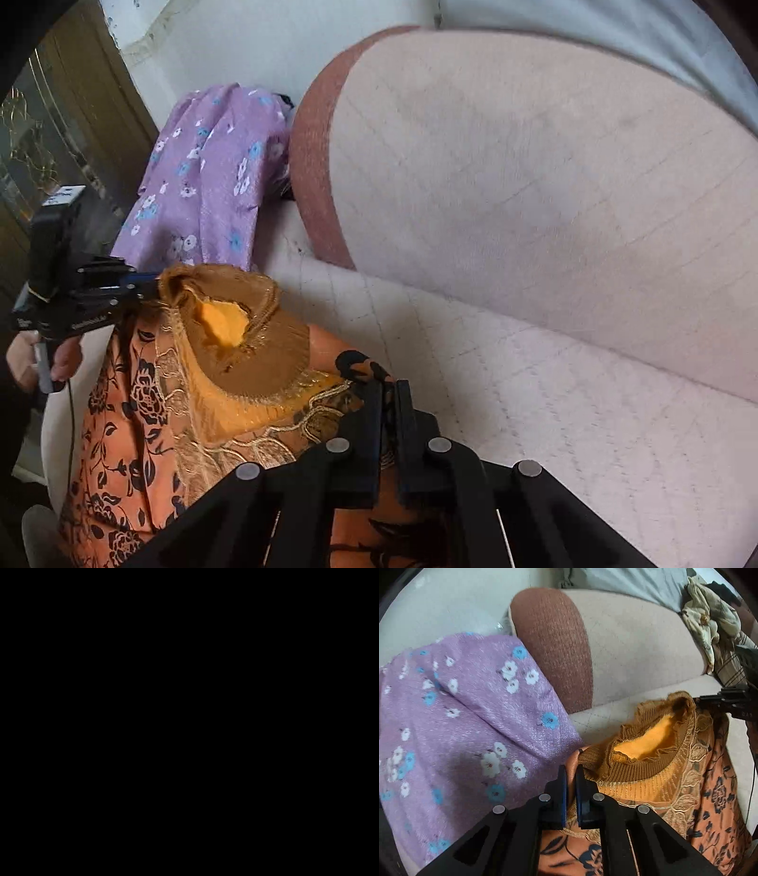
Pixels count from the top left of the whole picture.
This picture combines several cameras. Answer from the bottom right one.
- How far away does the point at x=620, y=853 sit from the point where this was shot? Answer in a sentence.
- Along the camera's viewing axis, the point at x=620, y=853 is 3.5 centimeters out.
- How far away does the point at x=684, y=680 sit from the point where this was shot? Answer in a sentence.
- Along the camera's viewing axis, the point at x=684, y=680 is 33.1 centimeters out.
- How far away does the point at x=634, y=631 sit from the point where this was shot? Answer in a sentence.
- Along the camera's viewing axis, the point at x=634, y=631 is 26.4 centimeters out.
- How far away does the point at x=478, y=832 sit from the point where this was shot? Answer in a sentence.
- Along the camera's viewing axis, the point at x=478, y=832 is 4.2 centimeters out.
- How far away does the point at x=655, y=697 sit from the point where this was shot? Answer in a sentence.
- Along the camera's viewing axis, the point at x=655, y=697 is 26.9 centimeters out.
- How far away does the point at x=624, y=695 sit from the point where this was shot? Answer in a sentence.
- Along the camera's viewing axis, the point at x=624, y=695 is 26.4 centimeters out.
